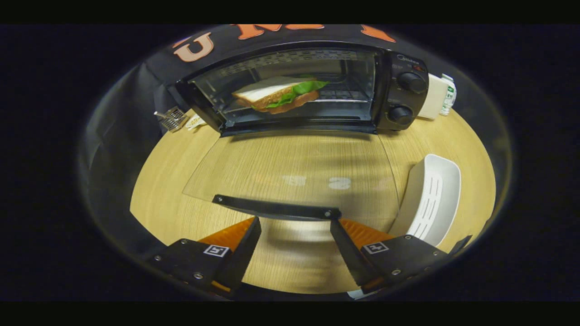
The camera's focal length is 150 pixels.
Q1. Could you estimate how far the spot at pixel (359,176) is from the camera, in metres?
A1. 0.193m

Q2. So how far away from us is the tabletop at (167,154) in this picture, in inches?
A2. 15.4in

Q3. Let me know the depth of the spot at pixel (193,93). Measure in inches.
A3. 7.3in

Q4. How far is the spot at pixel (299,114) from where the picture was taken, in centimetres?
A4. 25.0cm

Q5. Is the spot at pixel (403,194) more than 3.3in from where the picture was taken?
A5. yes

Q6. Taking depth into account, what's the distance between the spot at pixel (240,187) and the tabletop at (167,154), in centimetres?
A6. 41.2cm

